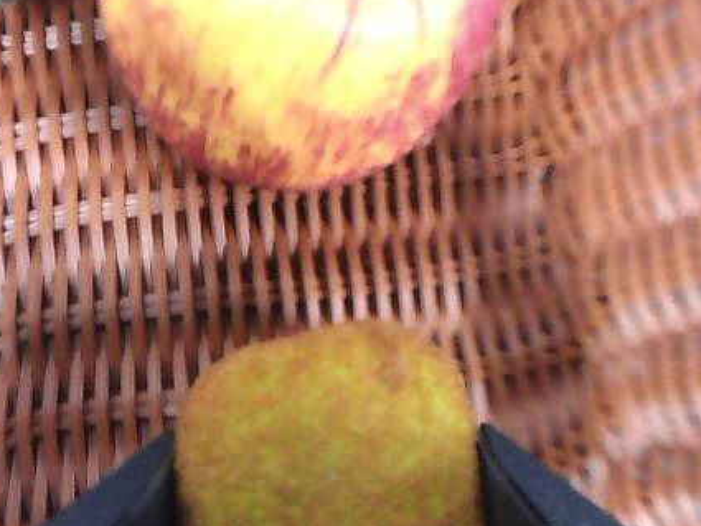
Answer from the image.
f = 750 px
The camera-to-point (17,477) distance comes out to 15.1 cm.
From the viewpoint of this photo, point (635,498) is 15.7 cm away.
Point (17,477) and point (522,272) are 11.7 cm apart.
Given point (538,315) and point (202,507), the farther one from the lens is point (538,315).
